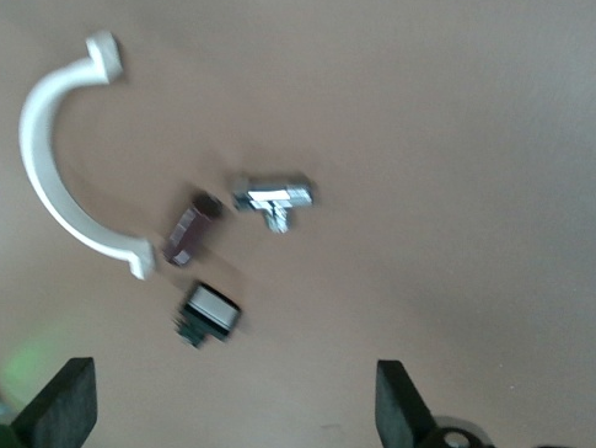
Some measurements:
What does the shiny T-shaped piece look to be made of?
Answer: Shiny metal, possibly chrome-plated
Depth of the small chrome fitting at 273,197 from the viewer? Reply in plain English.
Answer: Close to 0.357 metres.
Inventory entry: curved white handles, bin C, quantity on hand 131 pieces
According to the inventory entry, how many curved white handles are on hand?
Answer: 131 pieces
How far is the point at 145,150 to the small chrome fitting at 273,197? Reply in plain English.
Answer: Roughly 0.114 metres in a straight line.
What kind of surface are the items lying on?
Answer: They are lying on a plain, smooth, brownish-grey surface.
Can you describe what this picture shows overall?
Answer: A few small objects lie on a plain, brownish-grey surface: a white curved handle-like piece, a shiny T-shaped metal fitting, a dark brownish-purple piece and a small black part with a pale grey face. Dark gripper fingers reach in from the bottom edge, and the picture is slightly blurred.
